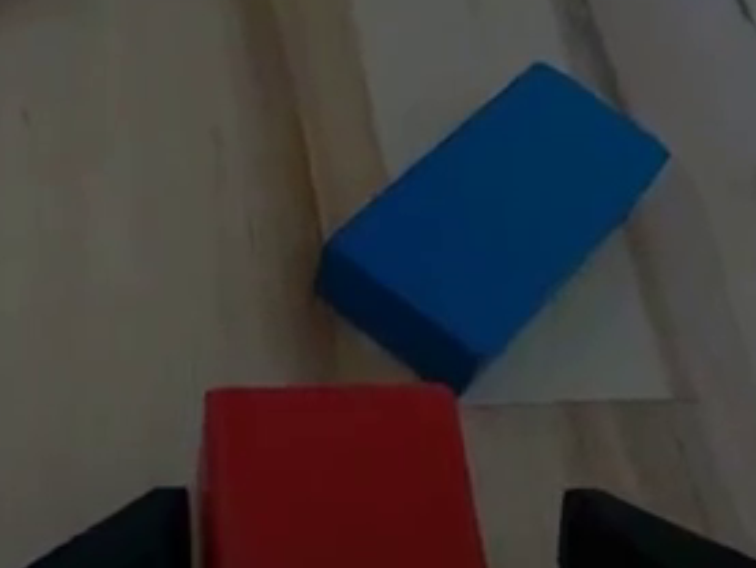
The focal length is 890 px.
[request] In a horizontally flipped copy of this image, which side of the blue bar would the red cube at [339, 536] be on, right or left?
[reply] Right.
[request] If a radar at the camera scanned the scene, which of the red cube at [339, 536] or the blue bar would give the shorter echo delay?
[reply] The red cube.
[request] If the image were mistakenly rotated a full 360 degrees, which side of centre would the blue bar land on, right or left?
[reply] Right.
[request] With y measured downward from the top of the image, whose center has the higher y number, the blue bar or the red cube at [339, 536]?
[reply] The red cube.
